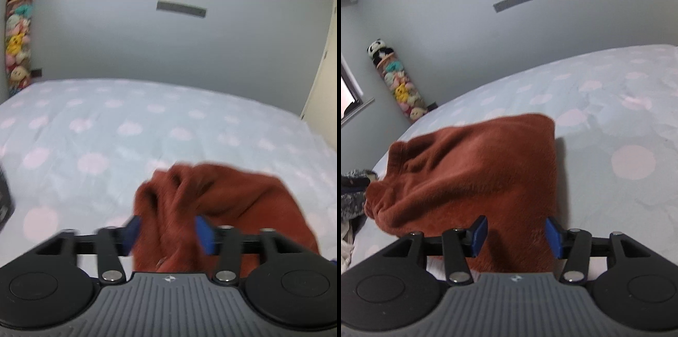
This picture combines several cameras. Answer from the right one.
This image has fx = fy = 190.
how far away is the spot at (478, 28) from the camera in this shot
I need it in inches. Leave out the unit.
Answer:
56
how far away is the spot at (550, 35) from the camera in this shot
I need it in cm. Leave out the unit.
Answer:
134
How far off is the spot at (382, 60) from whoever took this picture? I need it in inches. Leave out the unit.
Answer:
62
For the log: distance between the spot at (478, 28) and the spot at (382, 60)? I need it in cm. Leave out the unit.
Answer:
115
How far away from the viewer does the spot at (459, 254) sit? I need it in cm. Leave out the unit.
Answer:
7
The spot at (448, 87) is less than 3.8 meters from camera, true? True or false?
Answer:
True.
